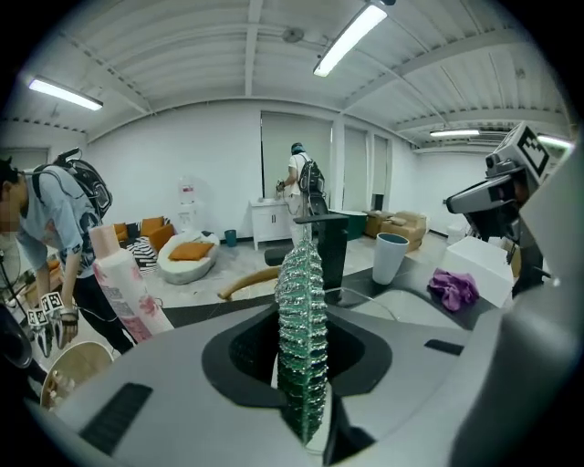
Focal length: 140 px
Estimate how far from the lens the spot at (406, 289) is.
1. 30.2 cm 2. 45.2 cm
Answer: 1. 30.2 cm
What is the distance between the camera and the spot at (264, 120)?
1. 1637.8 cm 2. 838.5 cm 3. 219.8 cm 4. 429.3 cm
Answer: 3. 219.8 cm
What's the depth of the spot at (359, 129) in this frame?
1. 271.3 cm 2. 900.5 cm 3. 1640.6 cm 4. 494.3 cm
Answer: 1. 271.3 cm
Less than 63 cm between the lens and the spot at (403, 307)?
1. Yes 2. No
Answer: 1. Yes
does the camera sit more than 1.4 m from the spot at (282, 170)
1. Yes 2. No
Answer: 1. Yes
